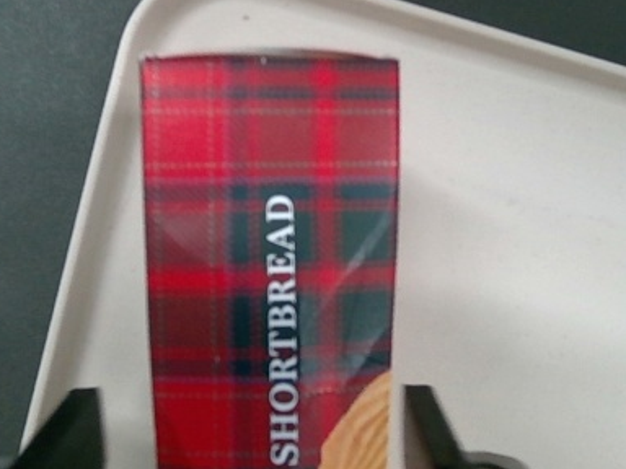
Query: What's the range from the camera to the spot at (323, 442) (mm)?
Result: 118
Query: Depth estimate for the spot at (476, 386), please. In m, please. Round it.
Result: 0.21
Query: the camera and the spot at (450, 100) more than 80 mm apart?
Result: yes
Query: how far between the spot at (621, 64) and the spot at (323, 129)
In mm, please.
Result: 147
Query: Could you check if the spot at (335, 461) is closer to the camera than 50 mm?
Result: no
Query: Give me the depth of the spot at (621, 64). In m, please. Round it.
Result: 0.21
